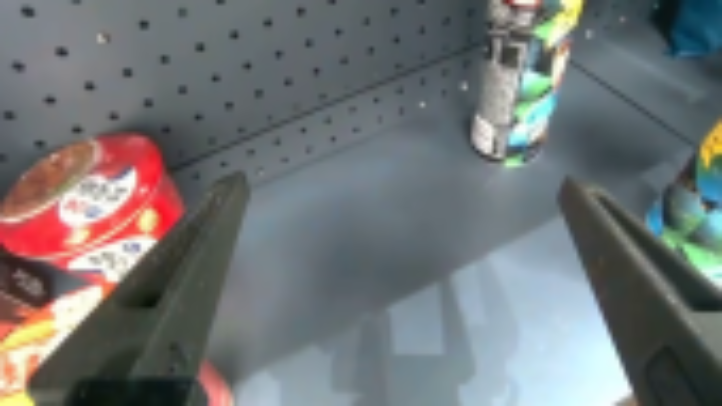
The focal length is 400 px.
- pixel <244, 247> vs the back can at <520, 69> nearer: The back can at <520, 69>
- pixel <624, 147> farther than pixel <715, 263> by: 11.2cm
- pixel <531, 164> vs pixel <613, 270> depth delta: 25.1cm
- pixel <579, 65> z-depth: 42.6cm
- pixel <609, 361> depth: 24.2cm
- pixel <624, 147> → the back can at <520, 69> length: 14.7cm
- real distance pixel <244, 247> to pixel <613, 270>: 28.0cm
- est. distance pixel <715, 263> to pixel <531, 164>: 14.7cm
